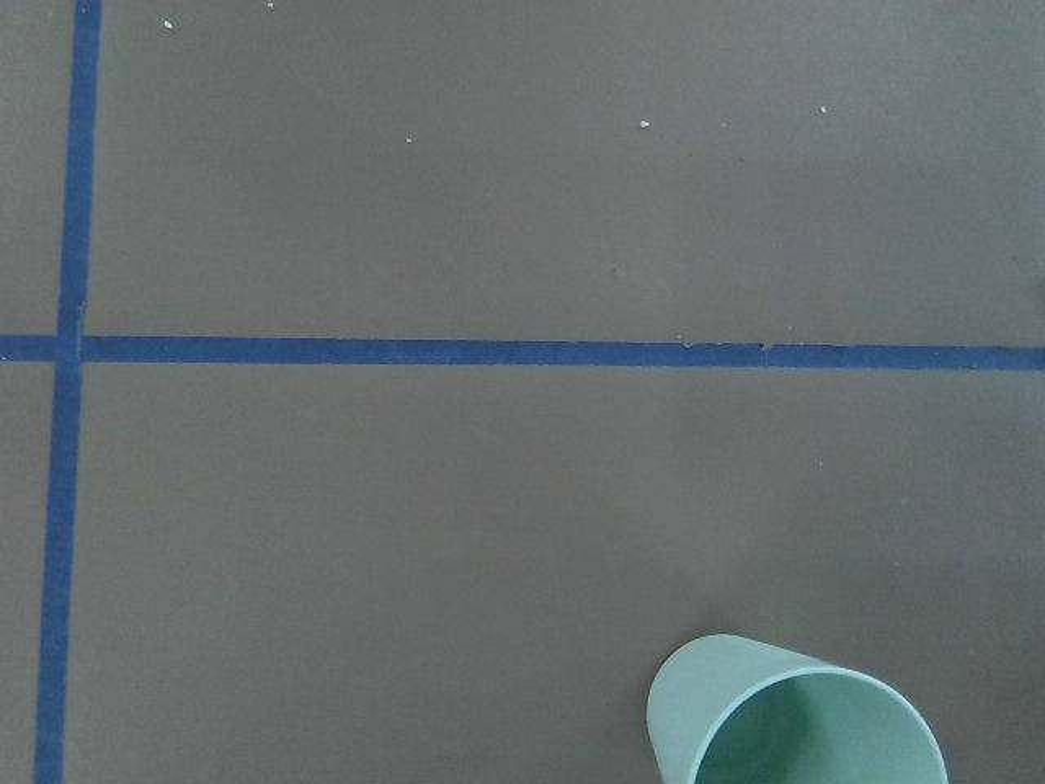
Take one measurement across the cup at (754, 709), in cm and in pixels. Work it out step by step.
Physical span ≈ 8.6 cm
Edge pixels: (647, 709), (915, 709)
Span in pixels = 915 − 647 = 268 px
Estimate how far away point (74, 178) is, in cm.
28.0
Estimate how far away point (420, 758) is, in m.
0.279
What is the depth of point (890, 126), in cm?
31.0
